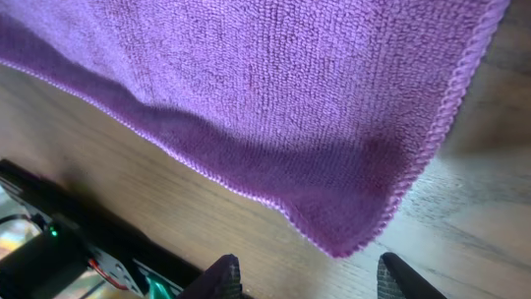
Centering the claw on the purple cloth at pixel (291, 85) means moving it 0.005 m to the left and 0.049 m up.
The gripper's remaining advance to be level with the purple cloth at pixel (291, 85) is 0.042 m.
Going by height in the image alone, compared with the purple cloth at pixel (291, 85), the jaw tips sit lower.
